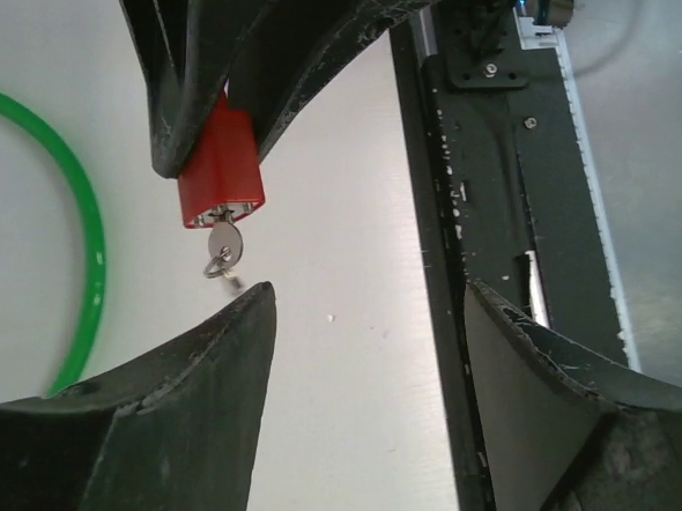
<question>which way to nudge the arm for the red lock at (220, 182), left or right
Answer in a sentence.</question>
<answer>Compared with the jaws, the red lock at (220, 182) is off to the left.</answer>
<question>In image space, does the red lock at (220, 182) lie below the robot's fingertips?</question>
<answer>No.</answer>
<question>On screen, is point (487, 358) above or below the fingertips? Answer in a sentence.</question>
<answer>In the picture, point (487, 358) is below the fingertips.</answer>
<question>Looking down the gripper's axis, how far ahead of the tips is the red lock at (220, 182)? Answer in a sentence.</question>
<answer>The forward offset of the red lock at (220, 182) from the gripper's fingertips along the gripper's axis is 0.025 metres.</answer>
